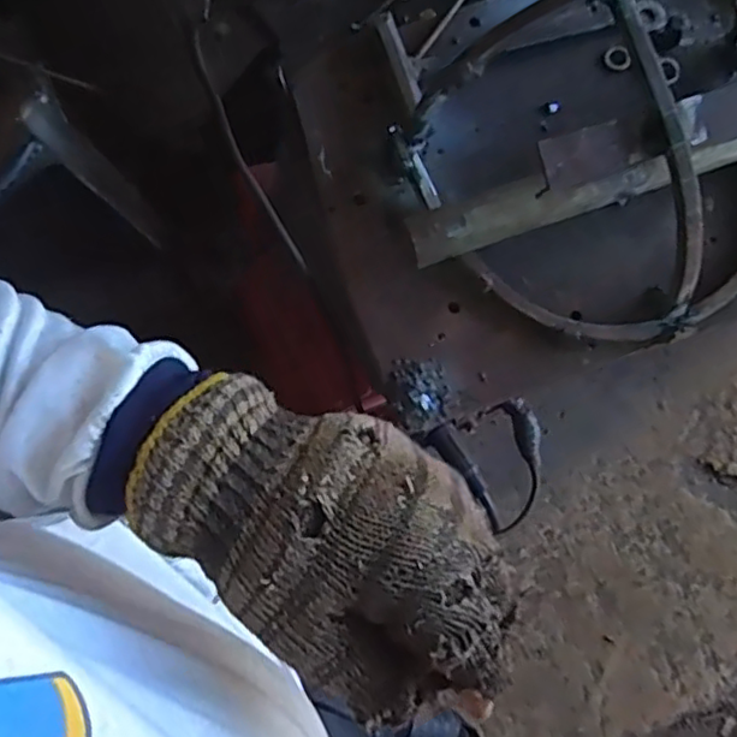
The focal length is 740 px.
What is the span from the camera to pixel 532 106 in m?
0.507

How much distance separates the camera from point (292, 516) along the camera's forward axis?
26.9cm

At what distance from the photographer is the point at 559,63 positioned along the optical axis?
515mm

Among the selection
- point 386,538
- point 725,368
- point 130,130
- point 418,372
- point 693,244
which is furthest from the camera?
point 725,368

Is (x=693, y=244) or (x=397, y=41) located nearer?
(x=693, y=244)

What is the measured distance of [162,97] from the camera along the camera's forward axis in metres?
1.096

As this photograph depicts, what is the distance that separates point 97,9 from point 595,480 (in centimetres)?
107.0

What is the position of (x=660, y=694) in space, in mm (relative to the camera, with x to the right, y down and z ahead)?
(471, 525, 1187)

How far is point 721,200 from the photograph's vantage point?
483 mm

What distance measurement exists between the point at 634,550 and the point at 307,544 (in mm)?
1108

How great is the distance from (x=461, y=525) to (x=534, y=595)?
1.023m

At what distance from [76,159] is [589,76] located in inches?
32.74

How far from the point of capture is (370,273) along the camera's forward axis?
0.482 meters

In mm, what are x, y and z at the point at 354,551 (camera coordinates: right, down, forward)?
(-5, 65, 266)

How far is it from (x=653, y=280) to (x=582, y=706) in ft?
3.196

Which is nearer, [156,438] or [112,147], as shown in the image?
[156,438]

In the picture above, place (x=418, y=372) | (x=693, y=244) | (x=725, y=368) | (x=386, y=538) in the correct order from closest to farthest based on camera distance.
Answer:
(x=386, y=538)
(x=693, y=244)
(x=418, y=372)
(x=725, y=368)

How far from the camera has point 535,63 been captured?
1.673 feet

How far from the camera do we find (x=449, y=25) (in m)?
0.520

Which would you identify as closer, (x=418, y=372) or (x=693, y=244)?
(x=693, y=244)

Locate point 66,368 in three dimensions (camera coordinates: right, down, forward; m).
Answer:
(-0.116, 0.000, 0.288)

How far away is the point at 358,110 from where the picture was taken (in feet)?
1.643

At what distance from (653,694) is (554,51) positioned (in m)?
1.064
